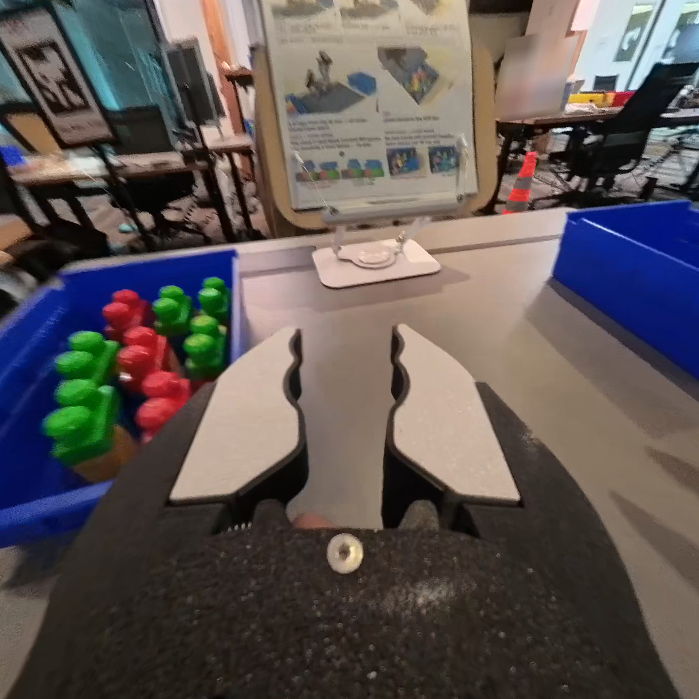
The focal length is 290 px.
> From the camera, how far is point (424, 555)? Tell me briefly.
49 millimetres.
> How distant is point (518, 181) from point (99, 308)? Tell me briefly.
About 1992 millimetres.
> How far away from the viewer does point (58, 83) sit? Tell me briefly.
Somewhere near 845 millimetres.
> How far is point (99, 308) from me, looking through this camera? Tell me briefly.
Somewhere near 389 millimetres.
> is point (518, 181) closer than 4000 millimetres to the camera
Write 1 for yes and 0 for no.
1
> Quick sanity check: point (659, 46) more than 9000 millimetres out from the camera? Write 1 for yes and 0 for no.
0
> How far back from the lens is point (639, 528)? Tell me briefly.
The camera is 220 millimetres from point (639, 528).
